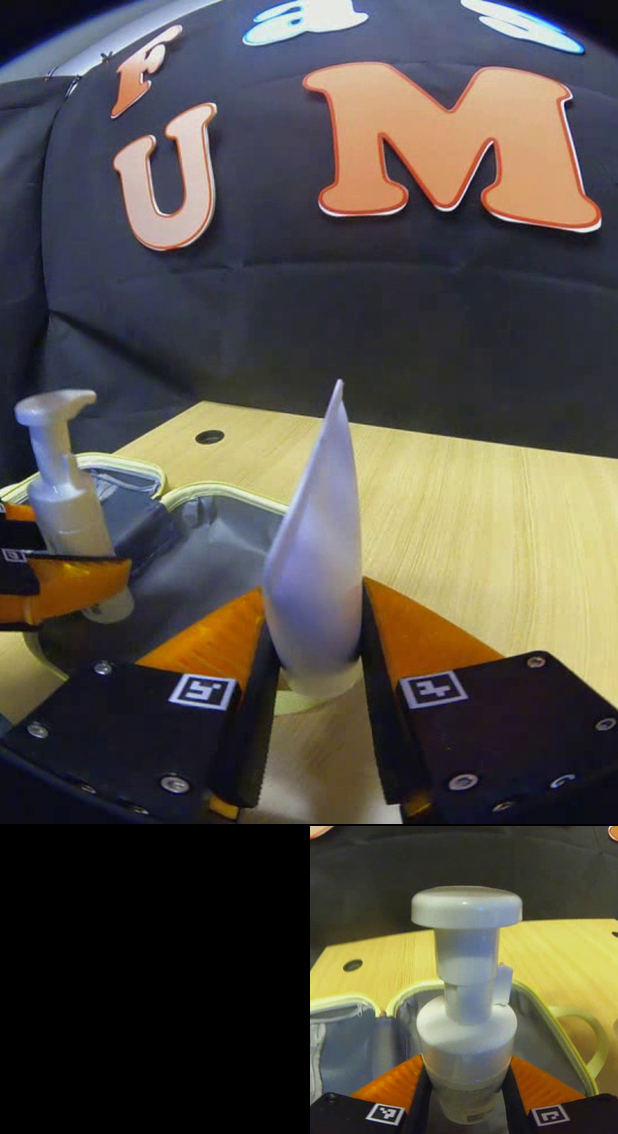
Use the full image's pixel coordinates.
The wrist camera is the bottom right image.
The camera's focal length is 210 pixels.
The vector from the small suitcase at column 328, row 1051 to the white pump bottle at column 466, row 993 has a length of 32.6cm.
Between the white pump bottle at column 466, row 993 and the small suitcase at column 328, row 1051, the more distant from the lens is the small suitcase.
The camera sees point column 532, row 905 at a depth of 58.5cm.
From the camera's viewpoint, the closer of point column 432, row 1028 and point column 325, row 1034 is point column 432, row 1028.
